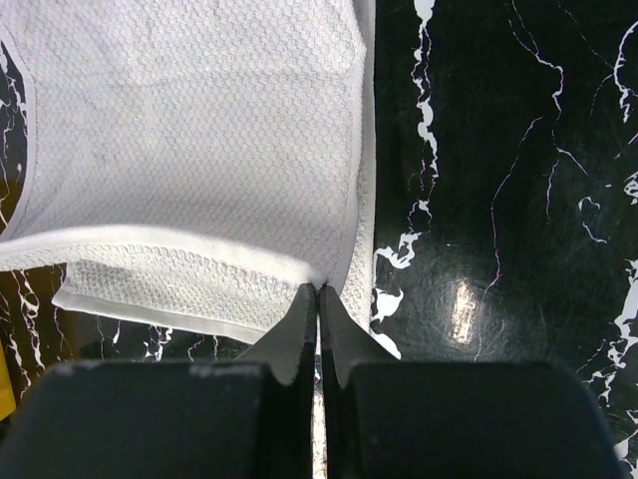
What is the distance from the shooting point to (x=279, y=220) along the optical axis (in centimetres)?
19.6

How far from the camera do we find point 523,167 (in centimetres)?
17.8

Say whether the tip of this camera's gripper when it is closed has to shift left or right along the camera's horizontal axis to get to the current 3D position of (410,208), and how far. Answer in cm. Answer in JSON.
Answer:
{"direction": "right", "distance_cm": 4.7}

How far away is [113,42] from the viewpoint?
0.740 ft

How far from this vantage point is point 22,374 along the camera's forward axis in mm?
393

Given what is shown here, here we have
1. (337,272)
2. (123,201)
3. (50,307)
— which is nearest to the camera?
(337,272)

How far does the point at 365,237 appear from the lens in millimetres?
206

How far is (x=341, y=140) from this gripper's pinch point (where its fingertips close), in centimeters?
8.2

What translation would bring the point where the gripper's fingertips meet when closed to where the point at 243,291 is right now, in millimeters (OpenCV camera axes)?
(-41, 7, 64)

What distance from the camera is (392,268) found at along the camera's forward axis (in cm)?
21.5

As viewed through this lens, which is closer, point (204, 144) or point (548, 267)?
point (548, 267)

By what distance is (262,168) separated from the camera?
0.671 feet

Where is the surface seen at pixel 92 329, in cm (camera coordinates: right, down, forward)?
(-19.7, 7.3, 33.0)

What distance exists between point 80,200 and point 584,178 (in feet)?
0.899

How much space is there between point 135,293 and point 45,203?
85 millimetres

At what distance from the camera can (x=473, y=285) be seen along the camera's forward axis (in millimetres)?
202

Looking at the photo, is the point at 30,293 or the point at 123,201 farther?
the point at 30,293

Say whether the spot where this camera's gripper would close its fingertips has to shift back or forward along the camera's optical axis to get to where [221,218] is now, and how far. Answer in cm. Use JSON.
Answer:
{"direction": "forward", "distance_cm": 5.4}

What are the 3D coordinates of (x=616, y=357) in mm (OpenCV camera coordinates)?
(141, 55, 186)

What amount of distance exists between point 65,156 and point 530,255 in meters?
0.280

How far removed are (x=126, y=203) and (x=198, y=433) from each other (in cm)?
22.6

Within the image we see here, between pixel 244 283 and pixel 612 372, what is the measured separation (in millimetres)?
188

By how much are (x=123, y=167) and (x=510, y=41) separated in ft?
0.712

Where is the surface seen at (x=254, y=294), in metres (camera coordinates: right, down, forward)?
(-0.037, 0.028, 0.211)

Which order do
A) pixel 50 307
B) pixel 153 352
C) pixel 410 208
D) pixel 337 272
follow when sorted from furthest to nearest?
pixel 50 307 > pixel 153 352 > pixel 410 208 > pixel 337 272

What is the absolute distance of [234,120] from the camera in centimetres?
20.8

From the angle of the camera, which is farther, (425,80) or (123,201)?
(123,201)
